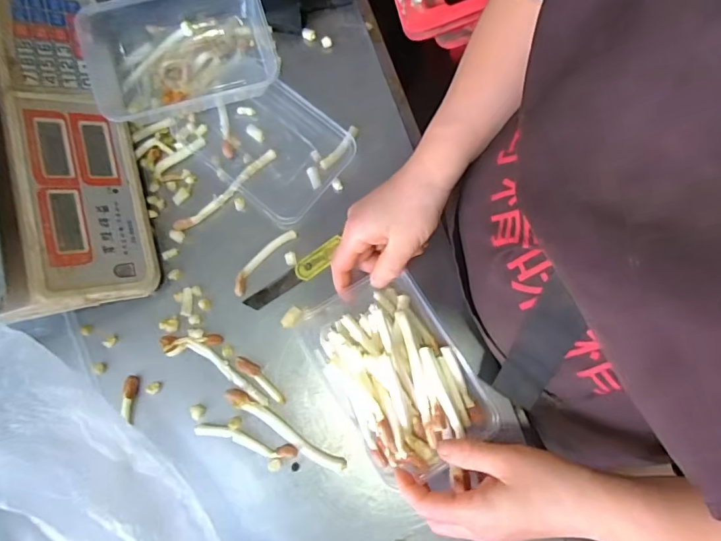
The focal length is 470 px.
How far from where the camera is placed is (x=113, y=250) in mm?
418

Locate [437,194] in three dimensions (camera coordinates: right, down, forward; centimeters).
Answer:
(5.9, -5.7, 35.4)

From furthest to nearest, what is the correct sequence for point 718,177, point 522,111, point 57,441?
1. point 57,441
2. point 522,111
3. point 718,177

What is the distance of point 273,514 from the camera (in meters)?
0.410

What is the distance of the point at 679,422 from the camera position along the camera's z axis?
0.185 metres

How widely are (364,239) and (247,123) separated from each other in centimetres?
20.2

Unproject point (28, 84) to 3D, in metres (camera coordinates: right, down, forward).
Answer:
(-0.302, -0.168, 0.425)

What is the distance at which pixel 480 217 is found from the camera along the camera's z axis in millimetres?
343

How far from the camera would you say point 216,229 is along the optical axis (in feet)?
1.517

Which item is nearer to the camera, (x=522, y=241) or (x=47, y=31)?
(x=522, y=241)

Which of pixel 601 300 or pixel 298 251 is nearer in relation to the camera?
pixel 601 300

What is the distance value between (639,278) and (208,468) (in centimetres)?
37.9

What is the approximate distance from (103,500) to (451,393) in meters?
0.269

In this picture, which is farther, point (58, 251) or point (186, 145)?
point (186, 145)

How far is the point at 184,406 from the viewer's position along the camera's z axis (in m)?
0.432

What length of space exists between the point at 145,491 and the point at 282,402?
4.95 inches

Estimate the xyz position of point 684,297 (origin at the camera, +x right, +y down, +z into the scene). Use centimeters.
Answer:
(11.4, 0.9, 16.5)

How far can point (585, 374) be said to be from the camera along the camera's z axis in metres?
0.299

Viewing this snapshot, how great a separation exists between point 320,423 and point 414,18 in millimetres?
423

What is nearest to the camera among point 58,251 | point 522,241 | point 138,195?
point 522,241

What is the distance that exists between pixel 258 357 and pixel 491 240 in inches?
9.58

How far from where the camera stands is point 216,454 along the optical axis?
16.40 inches

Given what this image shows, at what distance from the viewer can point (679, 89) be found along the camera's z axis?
0.168 metres
